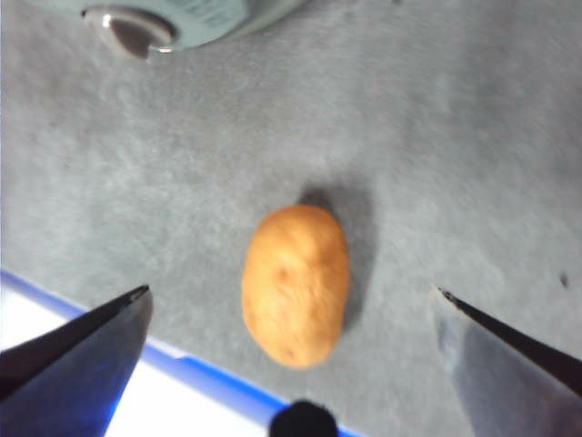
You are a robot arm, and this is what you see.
<question>How far away along the pointing direction is the potato seen at [296, 277] from the gripper fingertips?</question>
<answer>about 7.4 centimeters</answer>
